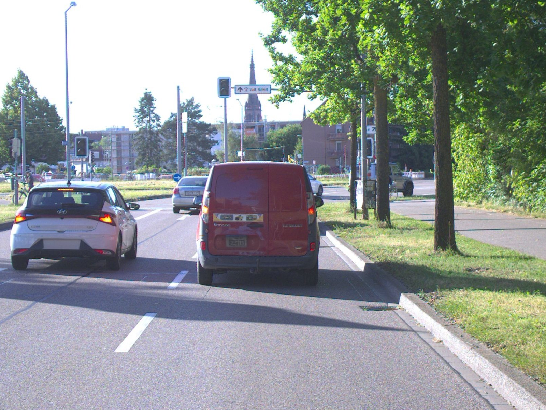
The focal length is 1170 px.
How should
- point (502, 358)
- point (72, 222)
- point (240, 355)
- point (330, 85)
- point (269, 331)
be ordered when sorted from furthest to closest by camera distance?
point (330, 85), point (72, 222), point (269, 331), point (240, 355), point (502, 358)

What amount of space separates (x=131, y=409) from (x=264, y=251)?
7.74m

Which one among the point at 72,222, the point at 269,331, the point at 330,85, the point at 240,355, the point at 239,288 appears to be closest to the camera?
the point at 240,355

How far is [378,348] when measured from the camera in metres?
10.9

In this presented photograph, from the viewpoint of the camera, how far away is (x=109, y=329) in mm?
12049

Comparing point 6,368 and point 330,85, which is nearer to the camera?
point 6,368

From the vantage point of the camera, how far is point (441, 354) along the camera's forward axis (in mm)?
10532

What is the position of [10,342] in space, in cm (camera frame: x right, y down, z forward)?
(-248, 129, 1104)

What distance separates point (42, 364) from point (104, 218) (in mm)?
8484

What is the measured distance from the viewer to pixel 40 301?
14536 millimetres

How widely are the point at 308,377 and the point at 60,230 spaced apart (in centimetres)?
954

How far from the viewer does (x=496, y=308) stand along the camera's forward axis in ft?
40.8

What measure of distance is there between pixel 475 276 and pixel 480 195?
26.7 metres

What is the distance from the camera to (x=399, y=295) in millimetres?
15752

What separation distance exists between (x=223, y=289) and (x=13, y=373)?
291 inches

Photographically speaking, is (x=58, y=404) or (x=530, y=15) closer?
(x=58, y=404)

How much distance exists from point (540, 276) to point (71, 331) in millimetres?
7861

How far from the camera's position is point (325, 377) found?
9324mm

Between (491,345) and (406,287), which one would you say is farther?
(406,287)

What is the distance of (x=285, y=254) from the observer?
15.9 metres

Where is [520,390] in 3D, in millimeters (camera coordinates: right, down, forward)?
(1700, 1261, 8018)

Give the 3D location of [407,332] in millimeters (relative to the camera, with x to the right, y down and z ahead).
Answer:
(1391, 1303, 12077)

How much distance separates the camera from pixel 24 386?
877 centimetres
